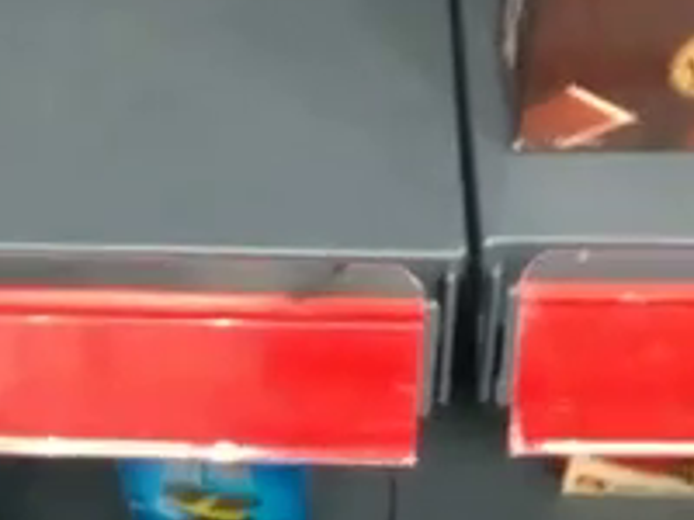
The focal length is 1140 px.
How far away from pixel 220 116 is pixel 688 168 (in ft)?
0.35

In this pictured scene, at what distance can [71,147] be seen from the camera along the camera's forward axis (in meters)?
0.26

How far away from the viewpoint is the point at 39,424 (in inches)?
9.90

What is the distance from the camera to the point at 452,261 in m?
0.24

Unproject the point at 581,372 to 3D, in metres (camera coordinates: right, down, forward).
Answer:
(0.049, 0.024, 0.243)

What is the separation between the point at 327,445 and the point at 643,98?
10.0 cm

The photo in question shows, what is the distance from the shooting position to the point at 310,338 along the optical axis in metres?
0.24

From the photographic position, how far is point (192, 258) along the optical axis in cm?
24.2

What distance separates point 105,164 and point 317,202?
0.05m

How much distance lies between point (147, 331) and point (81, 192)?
38 millimetres

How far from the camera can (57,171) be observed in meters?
0.26

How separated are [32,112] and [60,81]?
0.45 inches

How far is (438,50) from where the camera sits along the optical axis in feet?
0.93

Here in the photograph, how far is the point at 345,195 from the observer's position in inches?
9.92

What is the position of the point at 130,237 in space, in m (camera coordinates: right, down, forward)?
(-0.047, -0.005, 0.245)

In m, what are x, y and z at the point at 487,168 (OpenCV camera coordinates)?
(0.030, -0.020, 0.254)

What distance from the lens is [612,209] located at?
0.806 ft

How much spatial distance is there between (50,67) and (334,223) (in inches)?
3.42
